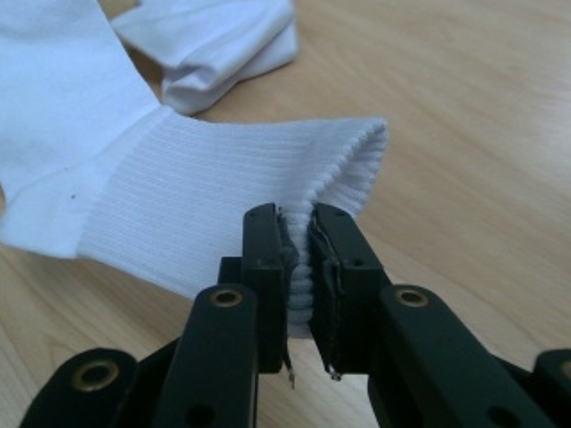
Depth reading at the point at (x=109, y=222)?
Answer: 14 centimetres
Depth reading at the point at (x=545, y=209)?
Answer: 19 centimetres
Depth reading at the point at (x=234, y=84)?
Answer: 24 centimetres
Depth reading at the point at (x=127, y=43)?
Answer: 23 centimetres
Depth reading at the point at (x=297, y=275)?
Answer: 9 centimetres
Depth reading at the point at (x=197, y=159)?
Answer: 15 centimetres
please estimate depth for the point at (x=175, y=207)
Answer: 14 centimetres
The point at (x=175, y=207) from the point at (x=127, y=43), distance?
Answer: 15 centimetres
